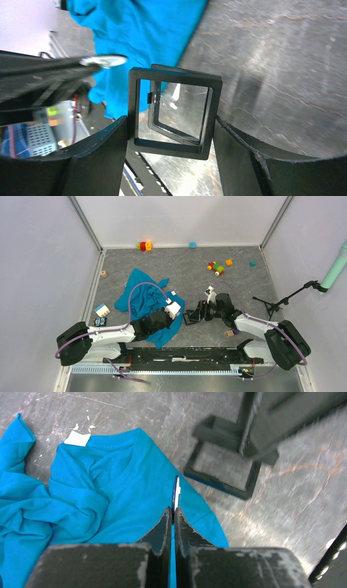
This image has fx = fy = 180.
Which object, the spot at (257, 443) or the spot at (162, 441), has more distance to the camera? spot at (162, 441)
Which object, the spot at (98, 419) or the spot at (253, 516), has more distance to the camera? spot at (98, 419)
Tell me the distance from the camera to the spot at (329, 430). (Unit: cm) 22.1
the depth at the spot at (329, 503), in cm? 20.1
